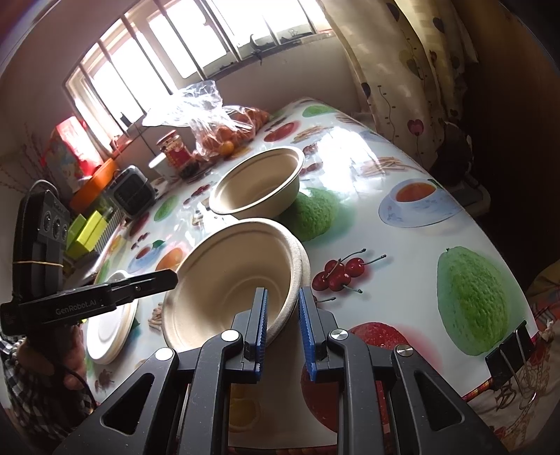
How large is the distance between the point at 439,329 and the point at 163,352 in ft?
0.533

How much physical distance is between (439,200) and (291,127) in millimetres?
384

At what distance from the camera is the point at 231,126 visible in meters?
0.483

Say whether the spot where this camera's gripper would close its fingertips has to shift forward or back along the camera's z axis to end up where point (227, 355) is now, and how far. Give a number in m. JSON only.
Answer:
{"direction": "back", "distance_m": 0.059}

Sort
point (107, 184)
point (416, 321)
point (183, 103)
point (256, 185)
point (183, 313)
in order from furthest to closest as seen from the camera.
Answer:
point (107, 184) > point (183, 103) > point (256, 185) > point (183, 313) > point (416, 321)

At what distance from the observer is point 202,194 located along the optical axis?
0.417 metres

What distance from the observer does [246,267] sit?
0.655ft

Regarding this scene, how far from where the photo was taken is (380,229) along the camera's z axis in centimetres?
18.5

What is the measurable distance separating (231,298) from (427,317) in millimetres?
169

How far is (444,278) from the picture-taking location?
128 mm

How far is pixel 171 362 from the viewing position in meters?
0.061

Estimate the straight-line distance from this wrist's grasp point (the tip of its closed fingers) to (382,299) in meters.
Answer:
0.080

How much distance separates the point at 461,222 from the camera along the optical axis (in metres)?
0.147

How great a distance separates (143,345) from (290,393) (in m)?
0.211

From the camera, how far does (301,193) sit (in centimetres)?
27.8

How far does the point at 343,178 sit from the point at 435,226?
0.132m

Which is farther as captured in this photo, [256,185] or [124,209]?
[124,209]

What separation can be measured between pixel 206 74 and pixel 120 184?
491 millimetres

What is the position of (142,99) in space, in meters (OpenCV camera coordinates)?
(-0.538, -0.543, 0.588)

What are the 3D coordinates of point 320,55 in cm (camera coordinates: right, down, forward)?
(13.7, -61.6, 52.3)

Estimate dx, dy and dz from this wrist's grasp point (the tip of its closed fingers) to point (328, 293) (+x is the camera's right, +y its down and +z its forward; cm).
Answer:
(4.0, 1.0, 4.5)

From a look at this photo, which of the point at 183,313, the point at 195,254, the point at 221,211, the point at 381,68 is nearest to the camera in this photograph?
the point at 183,313

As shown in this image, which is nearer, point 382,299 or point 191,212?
point 382,299

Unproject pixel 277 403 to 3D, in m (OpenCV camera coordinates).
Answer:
(-0.002, 0.125, 0.128)

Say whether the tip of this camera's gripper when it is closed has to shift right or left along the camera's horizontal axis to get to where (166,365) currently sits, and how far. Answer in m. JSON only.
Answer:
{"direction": "left", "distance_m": 0.041}

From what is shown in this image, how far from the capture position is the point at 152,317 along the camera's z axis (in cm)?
24.4

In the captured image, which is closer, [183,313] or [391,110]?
[183,313]
